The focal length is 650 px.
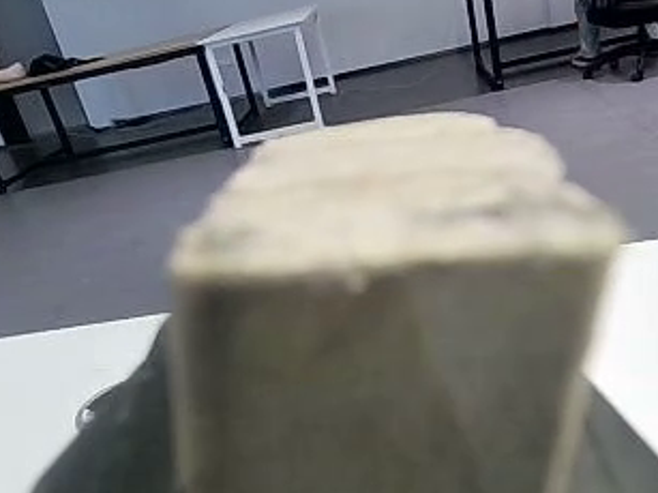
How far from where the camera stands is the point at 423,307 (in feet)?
0.168

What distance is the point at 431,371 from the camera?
5.3cm

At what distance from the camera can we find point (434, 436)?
5.5cm

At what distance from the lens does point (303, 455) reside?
0.184 ft

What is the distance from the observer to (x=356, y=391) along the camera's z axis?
0.054 metres

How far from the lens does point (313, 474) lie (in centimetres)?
5.6

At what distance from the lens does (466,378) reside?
5.3 cm
